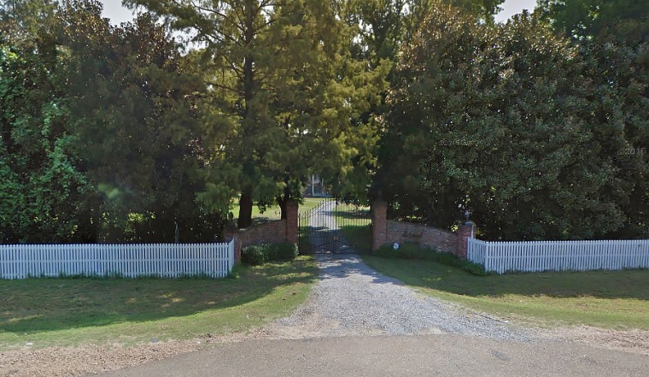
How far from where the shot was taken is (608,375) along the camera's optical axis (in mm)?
4473

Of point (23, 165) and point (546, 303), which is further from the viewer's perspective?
point (23, 165)

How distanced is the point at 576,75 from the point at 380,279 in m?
8.92

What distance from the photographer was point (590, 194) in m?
12.2

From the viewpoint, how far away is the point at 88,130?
31.0 ft

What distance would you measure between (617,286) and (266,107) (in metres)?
10.3

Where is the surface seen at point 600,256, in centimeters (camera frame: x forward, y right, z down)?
(1192, 839, 208)

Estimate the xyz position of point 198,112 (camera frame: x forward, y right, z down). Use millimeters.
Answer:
(9859, -3164, -1909)

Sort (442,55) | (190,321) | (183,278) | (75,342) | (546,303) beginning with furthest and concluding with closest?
(442,55), (183,278), (546,303), (190,321), (75,342)

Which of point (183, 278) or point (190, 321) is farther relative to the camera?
point (183, 278)

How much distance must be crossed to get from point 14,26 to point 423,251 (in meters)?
14.4

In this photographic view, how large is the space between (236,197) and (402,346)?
5.91m

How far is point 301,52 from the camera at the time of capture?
1012 centimetres

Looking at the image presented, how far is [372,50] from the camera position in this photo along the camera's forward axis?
55.5 feet

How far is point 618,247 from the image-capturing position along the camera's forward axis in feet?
39.2

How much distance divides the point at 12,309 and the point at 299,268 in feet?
21.9

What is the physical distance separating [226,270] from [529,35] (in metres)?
11.7

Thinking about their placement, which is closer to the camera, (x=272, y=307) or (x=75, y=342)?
(x=75, y=342)

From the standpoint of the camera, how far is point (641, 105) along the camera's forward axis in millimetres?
11836

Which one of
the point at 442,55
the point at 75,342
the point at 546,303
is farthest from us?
the point at 442,55

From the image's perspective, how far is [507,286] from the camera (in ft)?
33.7

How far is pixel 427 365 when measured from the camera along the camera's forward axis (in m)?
4.68

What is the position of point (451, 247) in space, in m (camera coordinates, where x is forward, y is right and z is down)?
(13.05, 4.22, 1.96)
